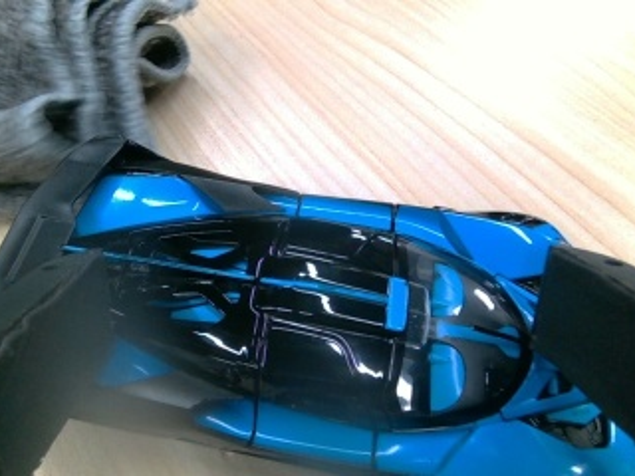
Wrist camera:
depth check: the car at column 300, row 320 vs the spot at column 310, row 139, which is farther
=> spot at column 310, row 139
The spot at column 489, row 272 — depth, in cm?
=> 10.7
How far is the spot at column 284, row 266 to the car at column 300, row 320, in cm?
=> 1.2
is the spot at column 284, row 266 more distant from the lens than the spot at column 274, row 193
Reply YES or NO.
=> NO
Report the depth value at the spot at column 205, row 431. Give it in cm.
=> 8.8
